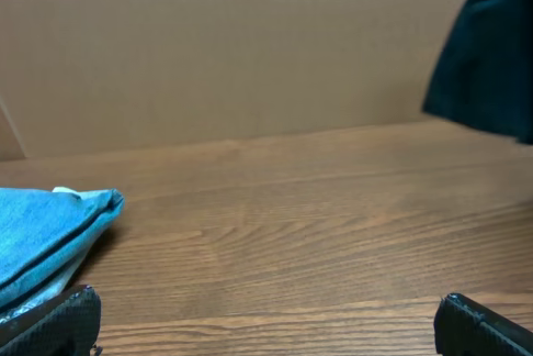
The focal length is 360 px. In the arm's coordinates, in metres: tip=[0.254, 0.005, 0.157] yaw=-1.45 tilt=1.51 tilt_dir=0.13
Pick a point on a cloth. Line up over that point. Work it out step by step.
Cloth: at (8, 238)
Spot straight below the gripper: below the picture
Gap right in the picture ≈ -0.254 m
Gap up in the picture ≈ 0.189 m
Picture right, in the arm's axes = (cos(yaw), sin(yaw)) = (cos(-1.45), sin(-1.45)) = (0.121, -0.993)
Picture up, in the arm's axes = (-sin(yaw), cos(yaw)) = (0.993, 0.121)
Move = gap right * picture right + gap up * picture up = -0.254 * (0.121, -0.993) + 0.189 * (0.993, 0.121) = (0.157, 0.275) m
Goal = tip + move = (0.254, 0.005) + (0.157, 0.275) = (0.411, 0.280) m
Length of the move = sqrt(0.157^2 + 0.275^2) = 0.317 m
Lined up before moving (within 0.02 m)? 0.317 >= 0.02, so no
